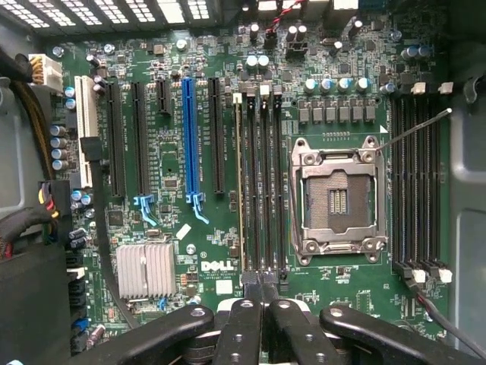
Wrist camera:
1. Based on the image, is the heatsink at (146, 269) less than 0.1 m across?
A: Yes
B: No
A: Yes
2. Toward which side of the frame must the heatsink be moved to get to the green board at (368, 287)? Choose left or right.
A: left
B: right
B: right
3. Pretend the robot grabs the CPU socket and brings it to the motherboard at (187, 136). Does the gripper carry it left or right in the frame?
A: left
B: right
A: left
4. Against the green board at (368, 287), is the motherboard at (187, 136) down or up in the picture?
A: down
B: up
B: up
